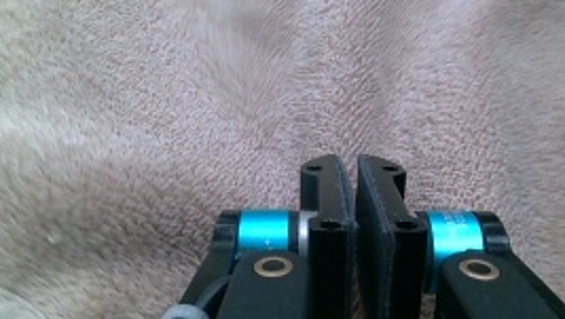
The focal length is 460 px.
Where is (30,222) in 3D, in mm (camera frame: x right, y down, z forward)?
(-67, 17, 124)

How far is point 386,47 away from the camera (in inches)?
6.46

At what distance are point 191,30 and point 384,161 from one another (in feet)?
0.312

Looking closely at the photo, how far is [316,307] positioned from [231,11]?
4.89 inches

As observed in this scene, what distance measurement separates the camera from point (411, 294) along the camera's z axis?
78 mm

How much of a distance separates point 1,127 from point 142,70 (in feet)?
0.147

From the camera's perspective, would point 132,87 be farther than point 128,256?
Yes

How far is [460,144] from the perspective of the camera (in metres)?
0.132

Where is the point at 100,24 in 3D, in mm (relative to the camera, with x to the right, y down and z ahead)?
(-64, -48, 167)

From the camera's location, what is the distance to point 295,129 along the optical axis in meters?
0.133

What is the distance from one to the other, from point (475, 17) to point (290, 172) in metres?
0.106

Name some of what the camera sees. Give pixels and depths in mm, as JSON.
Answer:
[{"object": "towel", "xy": [174, 79], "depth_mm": 153}]

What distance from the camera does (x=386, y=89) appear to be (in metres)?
0.154

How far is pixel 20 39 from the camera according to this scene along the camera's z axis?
0.161 metres

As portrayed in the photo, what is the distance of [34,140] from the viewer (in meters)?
0.136

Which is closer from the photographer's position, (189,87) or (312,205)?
(312,205)

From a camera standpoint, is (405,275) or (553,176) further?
(553,176)

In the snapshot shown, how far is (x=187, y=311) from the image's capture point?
67 mm
